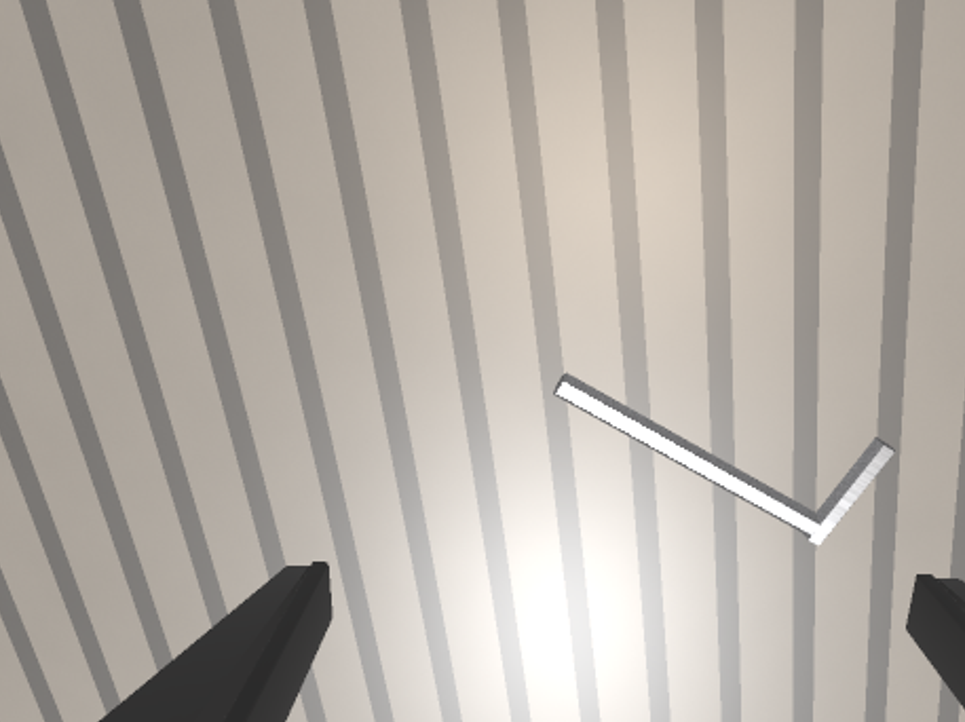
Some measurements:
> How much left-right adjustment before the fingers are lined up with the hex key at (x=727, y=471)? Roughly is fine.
right 4 cm
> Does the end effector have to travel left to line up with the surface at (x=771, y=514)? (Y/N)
N
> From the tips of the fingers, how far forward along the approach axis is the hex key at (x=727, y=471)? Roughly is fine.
11 cm
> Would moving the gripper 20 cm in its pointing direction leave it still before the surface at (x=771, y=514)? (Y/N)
N
